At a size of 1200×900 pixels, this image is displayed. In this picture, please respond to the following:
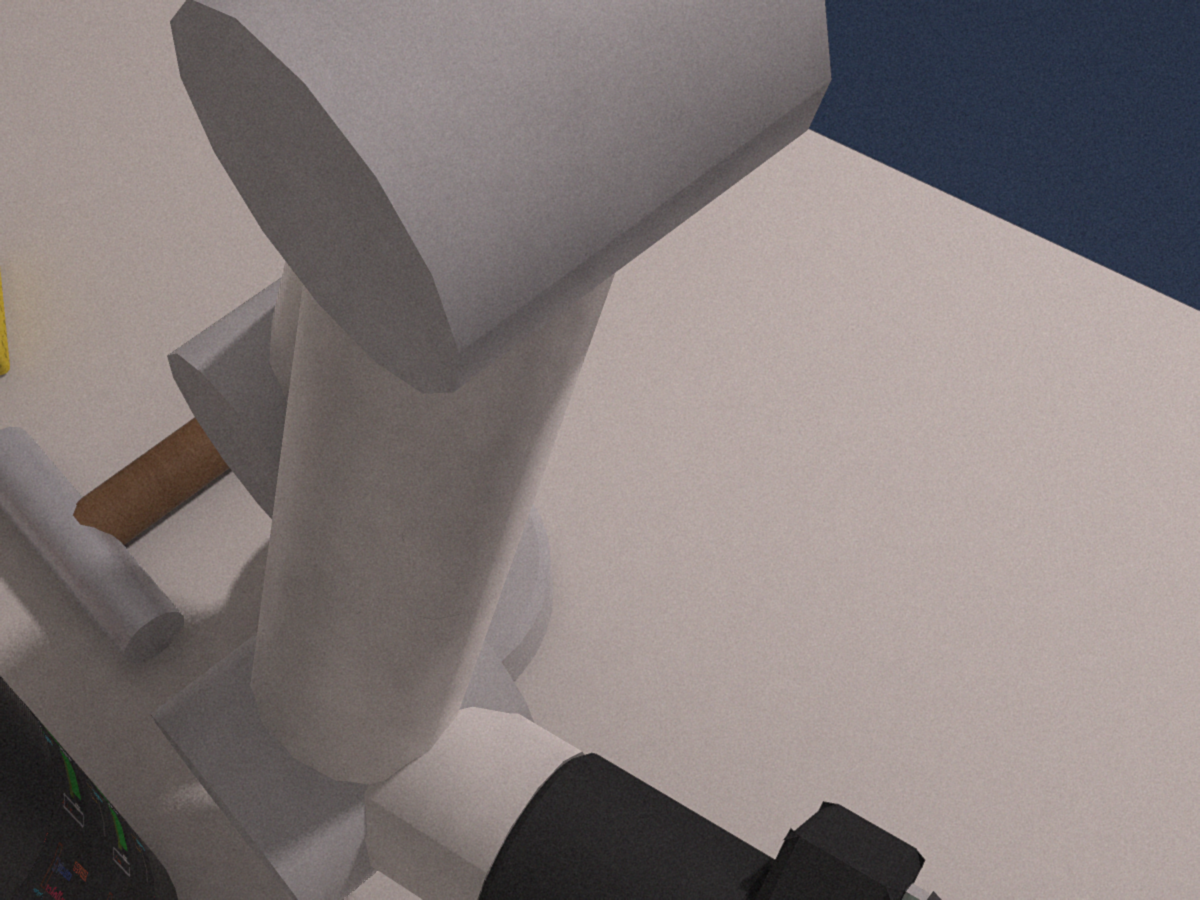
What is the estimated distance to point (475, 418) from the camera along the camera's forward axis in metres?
0.347

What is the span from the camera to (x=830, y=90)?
1.848 metres

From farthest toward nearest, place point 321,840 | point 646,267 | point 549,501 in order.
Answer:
point 646,267, point 549,501, point 321,840

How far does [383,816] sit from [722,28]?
0.283 meters

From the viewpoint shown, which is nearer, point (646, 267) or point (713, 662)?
point (713, 662)

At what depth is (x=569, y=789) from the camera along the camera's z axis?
0.485 meters

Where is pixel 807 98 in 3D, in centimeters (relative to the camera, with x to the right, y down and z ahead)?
(3.7, -6.3, 30.8)

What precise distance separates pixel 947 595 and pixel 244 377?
31.1cm

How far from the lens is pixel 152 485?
0.674 meters

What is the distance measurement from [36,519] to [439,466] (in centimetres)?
35.9

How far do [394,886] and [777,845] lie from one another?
14.0 cm

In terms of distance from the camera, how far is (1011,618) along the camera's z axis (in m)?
0.667

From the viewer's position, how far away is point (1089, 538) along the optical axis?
0.683 metres

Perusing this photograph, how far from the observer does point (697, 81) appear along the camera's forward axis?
0.286m

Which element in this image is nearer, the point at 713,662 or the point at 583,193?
the point at 583,193

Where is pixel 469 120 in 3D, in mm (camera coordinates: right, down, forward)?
(-20, -51, 267)

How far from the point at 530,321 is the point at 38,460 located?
43.9 cm

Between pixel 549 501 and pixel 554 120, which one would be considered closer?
pixel 554 120

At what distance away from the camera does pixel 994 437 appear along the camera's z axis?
0.706m

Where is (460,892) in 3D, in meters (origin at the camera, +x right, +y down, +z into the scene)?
(-0.040, 0.125, 0.486)

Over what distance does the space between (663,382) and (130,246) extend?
0.808ft

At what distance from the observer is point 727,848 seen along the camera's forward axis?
0.480 meters

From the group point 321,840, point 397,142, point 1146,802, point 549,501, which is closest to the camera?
point 397,142
